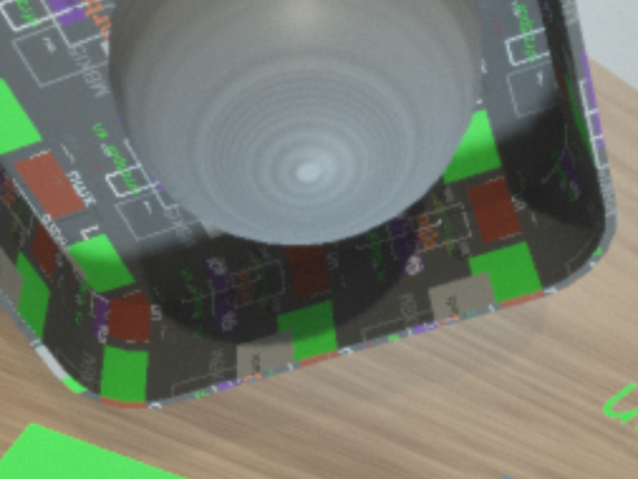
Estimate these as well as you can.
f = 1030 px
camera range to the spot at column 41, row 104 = 24 centimeters.
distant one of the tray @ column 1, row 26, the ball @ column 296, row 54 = The tray.
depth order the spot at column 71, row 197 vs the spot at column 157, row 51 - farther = The spot at column 71, row 197.
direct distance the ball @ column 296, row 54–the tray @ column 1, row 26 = 9 centimeters.
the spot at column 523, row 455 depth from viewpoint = 35 centimeters.
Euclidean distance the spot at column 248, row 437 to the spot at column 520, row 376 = 9 centimeters.
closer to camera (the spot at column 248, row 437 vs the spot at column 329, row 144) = The spot at column 329, row 144.
